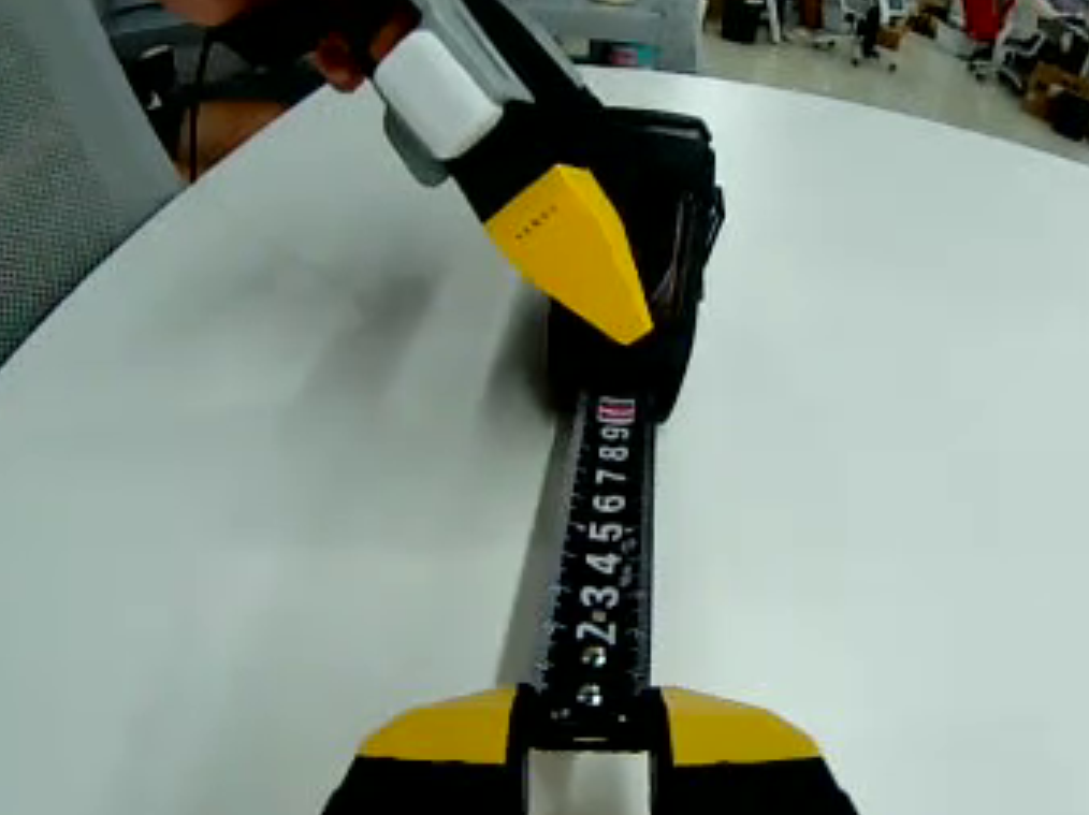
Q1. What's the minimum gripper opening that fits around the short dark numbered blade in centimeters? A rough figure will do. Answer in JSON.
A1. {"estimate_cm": 2}

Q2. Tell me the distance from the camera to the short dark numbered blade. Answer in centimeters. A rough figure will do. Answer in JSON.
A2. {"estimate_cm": 13}

